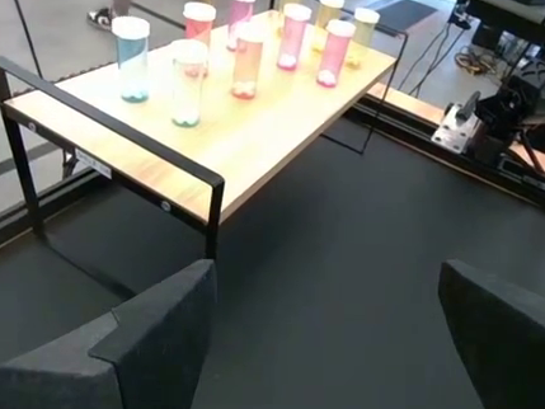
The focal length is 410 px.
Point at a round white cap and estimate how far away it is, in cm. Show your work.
Location: (128, 27)
Opposite edges: (112, 28), (149, 28)
Apparent size = 149 - 112 = 37 px
Physical size ~ 2.7 cm
Depth = focal length * physical size / apparent size = 410 * 2.7 / 37 = 29.9 cm
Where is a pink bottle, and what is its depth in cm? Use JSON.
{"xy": [299, 12], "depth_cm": 41.6}
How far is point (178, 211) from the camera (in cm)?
27.2
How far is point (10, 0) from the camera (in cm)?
282.3
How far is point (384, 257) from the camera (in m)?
0.481
